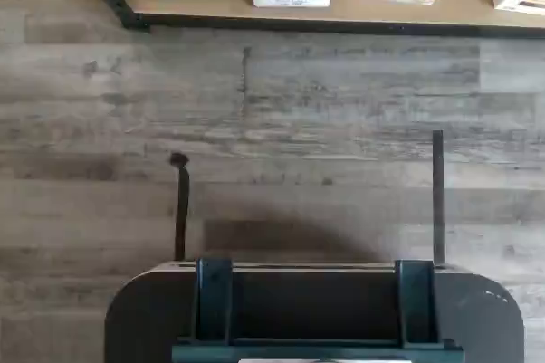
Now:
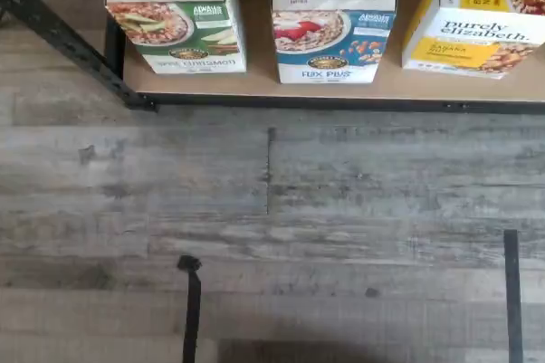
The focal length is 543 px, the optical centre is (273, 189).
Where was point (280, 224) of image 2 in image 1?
[254, 127]
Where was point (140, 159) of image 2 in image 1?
[136, 73]
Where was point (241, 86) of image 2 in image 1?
[220, 8]
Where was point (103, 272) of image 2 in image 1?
[108, 167]
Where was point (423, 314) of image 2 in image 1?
[367, 198]
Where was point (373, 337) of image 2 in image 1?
[328, 216]
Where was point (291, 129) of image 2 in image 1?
[263, 48]
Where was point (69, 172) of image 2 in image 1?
[75, 83]
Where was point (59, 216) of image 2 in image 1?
[68, 120]
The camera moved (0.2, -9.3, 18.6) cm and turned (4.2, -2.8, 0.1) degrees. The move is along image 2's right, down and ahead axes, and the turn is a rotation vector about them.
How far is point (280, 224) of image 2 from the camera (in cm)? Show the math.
Match in image 1: (254, 127)
Lens distortion: small
Without the rotation = (254, 127) rotated by (-4.2, 2.8, -0.1) degrees = (281, 167)
Shift in y = 167 - 224 = -57 px
Pixels from centre = 167 - 189 = -22 px
Depth = (focal length * move down - pixels from centre * move ahead) / shift = (543 * (-9.3) - (-22) * 18.6) / (-57) = (-5049.9 - (-409.2)) / (-57) = -4640.7 / (-57) = 81.4 cm
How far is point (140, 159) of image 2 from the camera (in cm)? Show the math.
Match in image 1: (136, 73)
Lens distortion: small
Without the rotation = (136, 73) rotated by (-4.2, 2.8, -0.1) degrees = (165, 115)
Shift in y = 115 - 159 = -44 px
Pixels from centre = 115 - 189 = -74 px
Depth = (focal length * move down - pixels from centre * move ahead) / shift = (543 * (-9.3) - (-74) * 18.6) / (-44) = (-5049.9 - (-1376.4)) / (-44) = -3673.5 / (-44) = 83.5 cm
